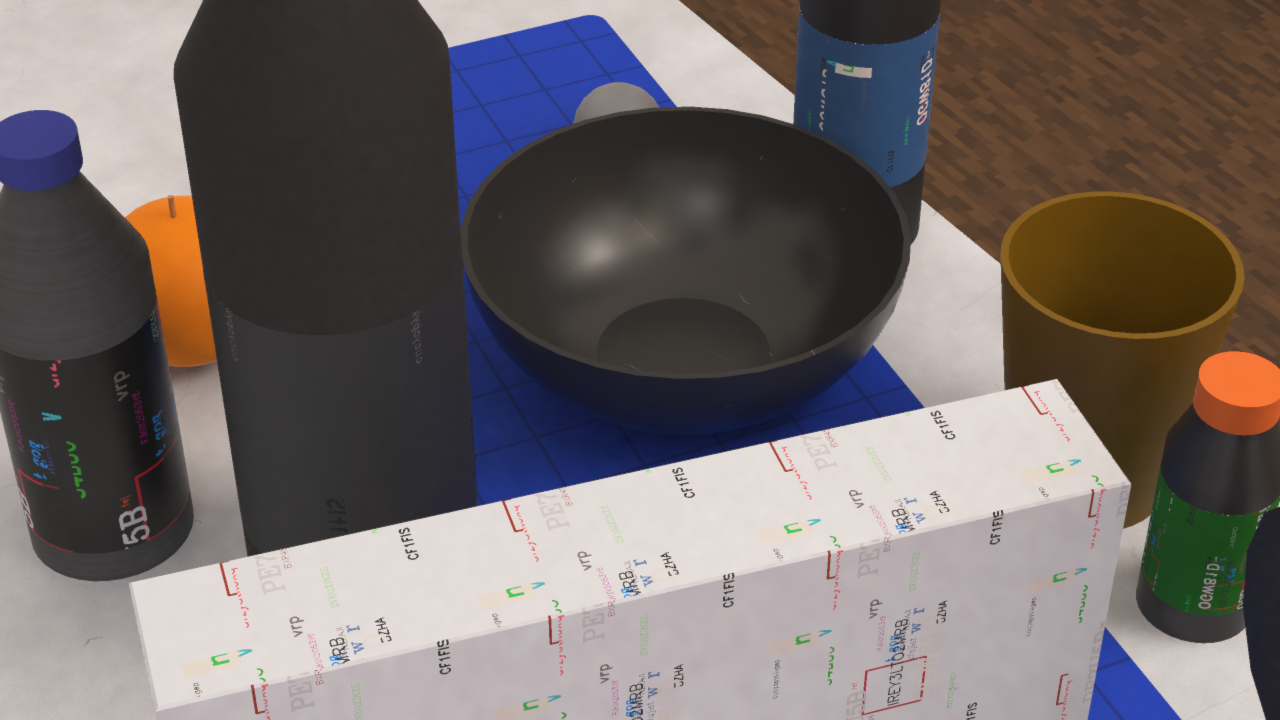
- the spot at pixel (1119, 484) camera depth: 0.664 metres.
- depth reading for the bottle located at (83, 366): 0.822 metres.
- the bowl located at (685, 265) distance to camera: 1.025 metres.
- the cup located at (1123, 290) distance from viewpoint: 0.916 metres.
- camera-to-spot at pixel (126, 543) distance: 0.880 metres.
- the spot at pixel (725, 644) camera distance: 0.653 metres.
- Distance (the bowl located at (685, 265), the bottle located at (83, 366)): 0.301 metres.
